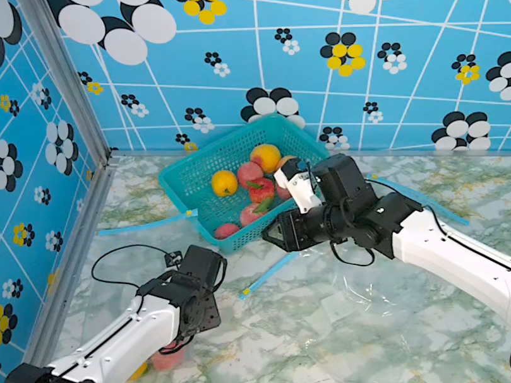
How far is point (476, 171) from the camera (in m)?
1.193
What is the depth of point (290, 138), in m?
1.165
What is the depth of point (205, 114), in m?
1.182
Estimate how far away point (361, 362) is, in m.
0.883
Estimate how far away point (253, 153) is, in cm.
116.2
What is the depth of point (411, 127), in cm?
121.6
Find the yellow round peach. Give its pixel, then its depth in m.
(225, 182), 1.102 m
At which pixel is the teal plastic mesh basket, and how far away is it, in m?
(191, 180), 1.104 m
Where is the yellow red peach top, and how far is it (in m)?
(265, 156), 1.142 m
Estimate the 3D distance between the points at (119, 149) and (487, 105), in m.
0.968
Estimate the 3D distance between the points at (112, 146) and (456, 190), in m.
0.911
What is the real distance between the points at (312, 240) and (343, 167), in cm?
15.5
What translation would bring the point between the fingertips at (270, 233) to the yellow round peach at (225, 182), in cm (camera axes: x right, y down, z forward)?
-12.3, -9.8, 27.1
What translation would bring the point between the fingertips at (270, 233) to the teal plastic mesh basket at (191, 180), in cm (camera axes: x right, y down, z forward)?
-20.4, -10.4, 27.3
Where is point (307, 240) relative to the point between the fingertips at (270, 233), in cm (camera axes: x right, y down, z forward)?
6.4, 0.6, -8.1
